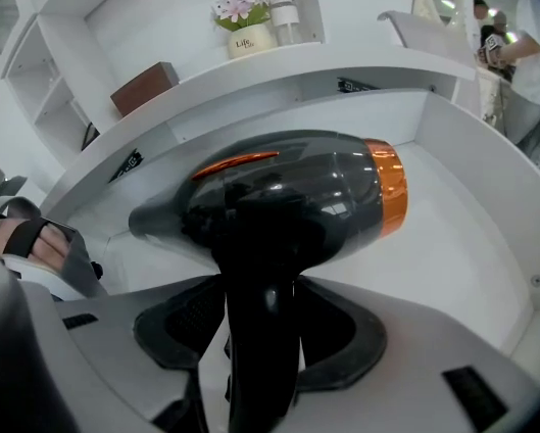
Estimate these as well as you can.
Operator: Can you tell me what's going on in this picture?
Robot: A gripper with dark pads is holding a dark hair dryer by its handle above a white surface, with white shelving behind it.
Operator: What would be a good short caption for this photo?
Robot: Gripper holding a hair dryer
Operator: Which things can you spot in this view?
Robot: There's a hair dryer, a gripper, a brown box, a potted flower, white shelves and part of a person's hand.
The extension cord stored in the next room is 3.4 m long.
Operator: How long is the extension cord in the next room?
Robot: 3.4 m
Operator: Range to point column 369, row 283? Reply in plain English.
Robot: Looks like 11 centimeters.
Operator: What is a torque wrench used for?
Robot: It tightens nuts and bolts to a specific, controlled torque.
